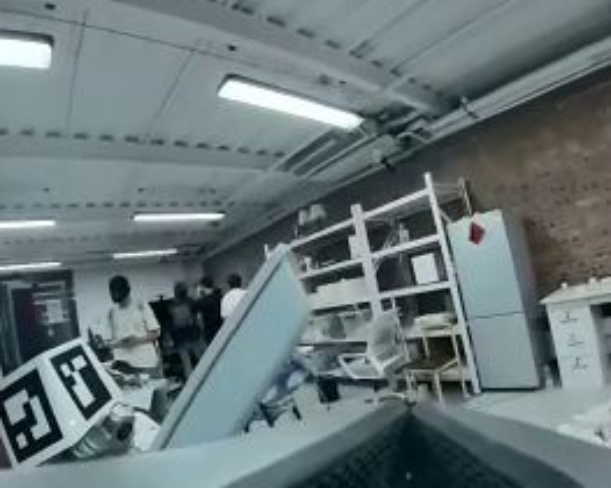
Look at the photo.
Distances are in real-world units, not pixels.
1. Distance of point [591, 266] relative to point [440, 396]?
174.5 cm
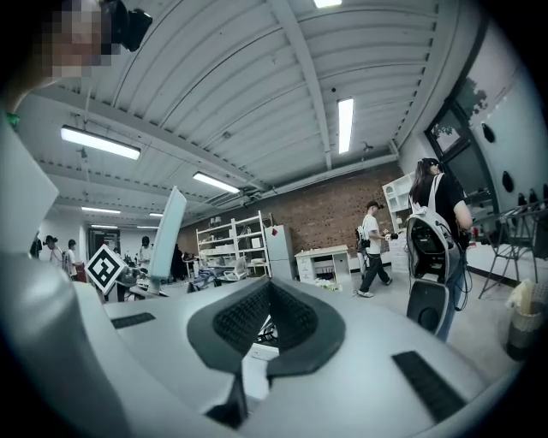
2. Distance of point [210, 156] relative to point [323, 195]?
289.1 cm
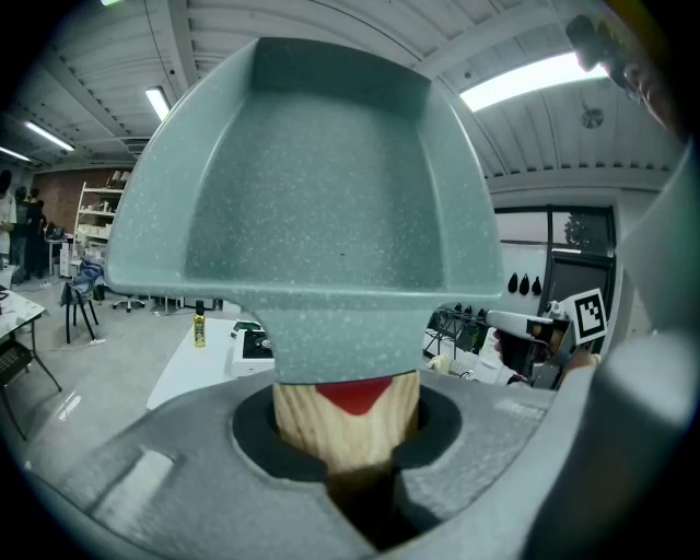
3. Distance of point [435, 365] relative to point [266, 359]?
172.5 cm
